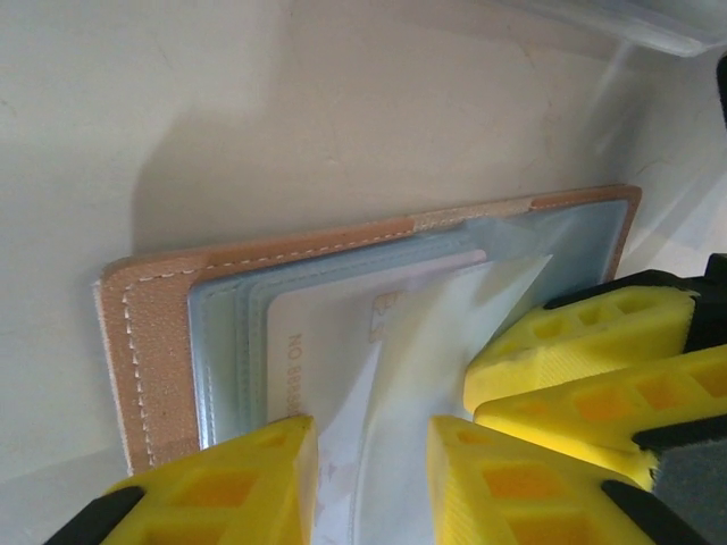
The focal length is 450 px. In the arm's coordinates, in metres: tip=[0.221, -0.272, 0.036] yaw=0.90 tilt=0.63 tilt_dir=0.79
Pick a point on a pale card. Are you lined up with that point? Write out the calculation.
Pale card: pixel (324, 346)
Going straight down, the gripper lands at: (345, 409)
Offset right in the picture ≈ -0.003 m
Offset up in the picture ≈ 0.020 m
Picture right, in the arm's axes = (cos(yaw), sin(yaw)) = (cos(0.90), sin(0.90)) = (0.622, 0.783)
Picture up, in the arm's axes = (-sin(yaw), cos(yaw)) = (-0.783, 0.622)
Move = offset right × picture right + offset up × picture up = -0.003 × (0.622, 0.783) + 0.020 × (-0.783, 0.622) = (-0.018, 0.010) m
Target = tip + move = (0.221, -0.272) + (-0.018, 0.010) = (0.203, -0.262) m
Distance to move = √((-0.018)² + 0.010²) = 0.021 m
Lined up (within 0.02 m)? 0.021 ≥ 0.02, so no
